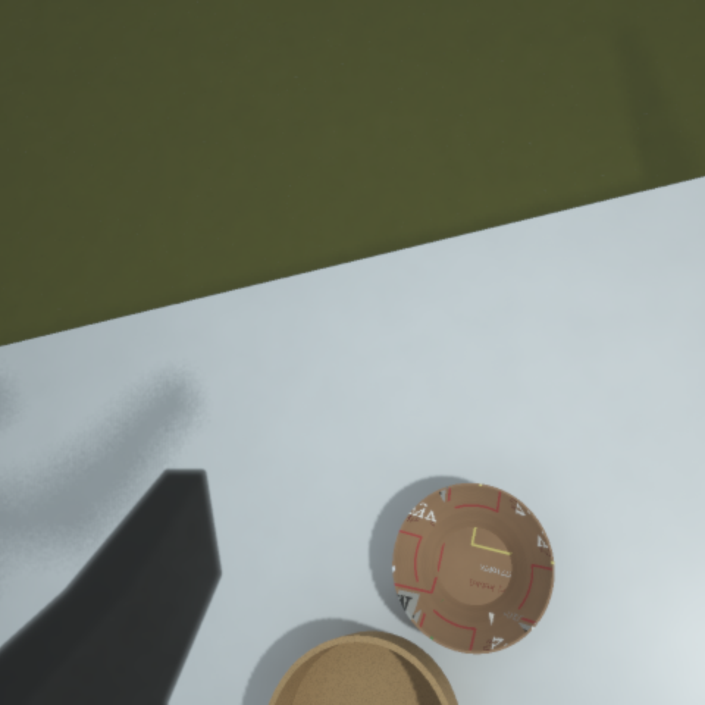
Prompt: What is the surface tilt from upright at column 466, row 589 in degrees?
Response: 90

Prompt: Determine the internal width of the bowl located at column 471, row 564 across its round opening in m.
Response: 0.11

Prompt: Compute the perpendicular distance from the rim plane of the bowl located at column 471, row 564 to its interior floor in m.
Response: 0.03

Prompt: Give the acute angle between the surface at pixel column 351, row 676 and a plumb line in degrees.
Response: 90

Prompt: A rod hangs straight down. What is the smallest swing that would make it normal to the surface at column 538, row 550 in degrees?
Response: 50

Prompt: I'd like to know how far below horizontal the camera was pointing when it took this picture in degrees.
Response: 65

